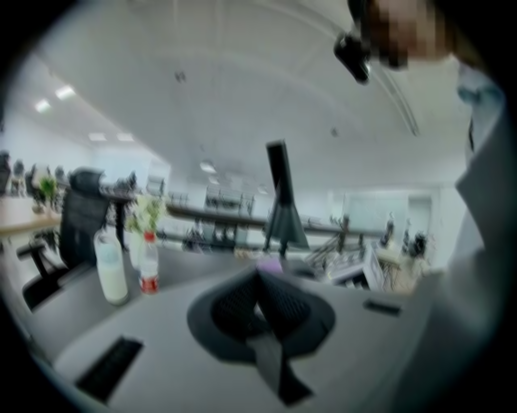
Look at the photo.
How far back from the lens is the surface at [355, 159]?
About 2.86 m.
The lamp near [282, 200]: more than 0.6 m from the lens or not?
No.
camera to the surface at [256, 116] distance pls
About 2.73 m.
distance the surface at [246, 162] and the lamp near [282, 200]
About 5.30 m.
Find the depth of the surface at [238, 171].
About 6.18 m.
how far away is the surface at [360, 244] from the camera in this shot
About 1.48 m.
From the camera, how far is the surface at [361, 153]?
About 2.68 m.
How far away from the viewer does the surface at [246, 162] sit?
About 5.20 m.
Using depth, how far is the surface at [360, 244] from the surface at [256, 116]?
About 3.54 m.
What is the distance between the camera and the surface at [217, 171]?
About 6.10 m.
